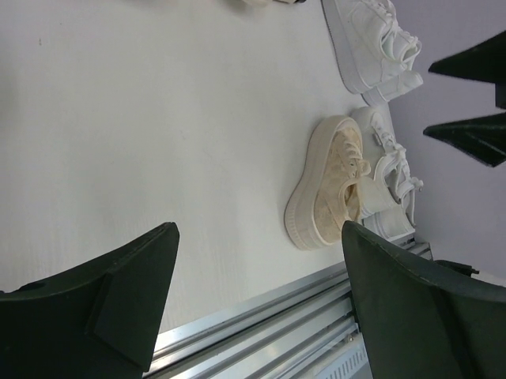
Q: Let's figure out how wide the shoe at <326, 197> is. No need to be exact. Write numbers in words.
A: Four inches.
